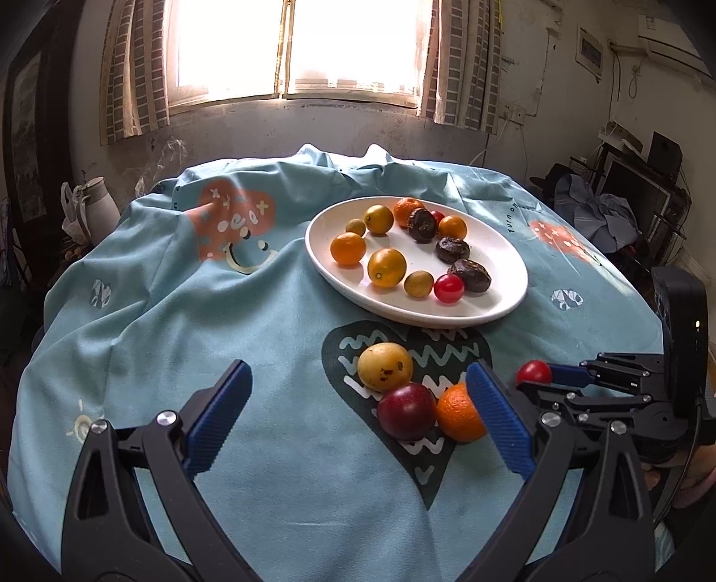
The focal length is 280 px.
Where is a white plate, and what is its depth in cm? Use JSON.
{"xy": [491, 249], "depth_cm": 33.9}
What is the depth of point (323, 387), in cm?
18.9
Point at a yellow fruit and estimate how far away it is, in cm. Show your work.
Pixel: (386, 263)
Endpoints: (387, 248), (387, 288)
Size in the image = 288 - 248 = 40 px
True size ≈ 3.7 cm
Distance from the camera = focal length * true size / size in the image = 280 * 3.7 / 40 = 25.9 cm
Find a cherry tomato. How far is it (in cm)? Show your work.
Pixel: (448, 288)
Endpoints: (440, 276), (457, 301)
Size in the image = sqrt((457 - 440)^2 + (301 - 276)^2) = 30 px
True size ≈ 2.9 cm
Distance from the camera = focal length * true size / size in the image = 280 * 2.9 / 30 = 27.1 cm
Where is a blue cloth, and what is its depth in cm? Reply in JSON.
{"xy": [307, 485], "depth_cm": 13.4}
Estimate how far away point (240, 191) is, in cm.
31.1
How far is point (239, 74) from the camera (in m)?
0.744
